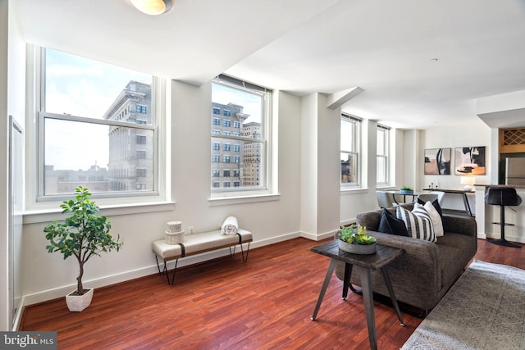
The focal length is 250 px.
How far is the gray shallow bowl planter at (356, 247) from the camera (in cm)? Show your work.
Opposite edges: (338, 246), (376, 249)
Actual size ≈ 28.6 cm
Apparent size = √((376 − 338)² + (249 − 246)²) = 38 px
Distance = focal length × actual size / apparent size = 250 × 28.6 / 38 = 188.2 cm
